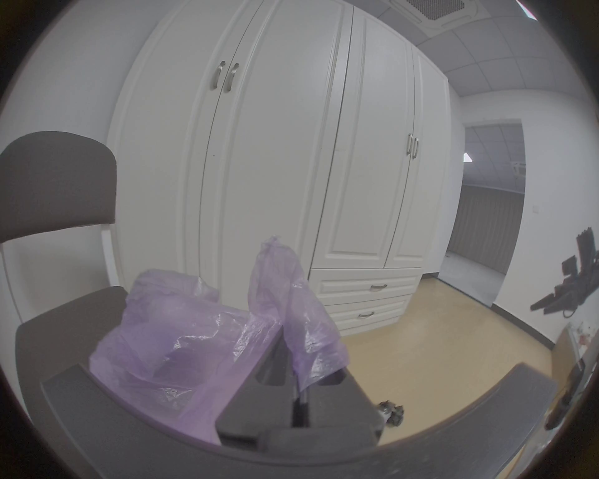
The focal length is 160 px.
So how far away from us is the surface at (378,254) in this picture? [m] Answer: The depth of the surface at (378,254) is 0.706 m.
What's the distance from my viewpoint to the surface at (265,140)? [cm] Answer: Looking through the camera, the surface at (265,140) is about 44.0 cm away.
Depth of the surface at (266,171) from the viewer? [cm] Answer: From where the picture was taken, the surface at (266,171) is about 47.0 cm away.
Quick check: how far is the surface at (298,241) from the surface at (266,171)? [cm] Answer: The distance separating the surface at (298,241) and the surface at (266,171) is roughly 25.8 cm.
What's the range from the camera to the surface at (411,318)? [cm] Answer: From the lens, the surface at (411,318) is about 104.3 cm away.
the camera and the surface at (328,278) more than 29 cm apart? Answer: yes
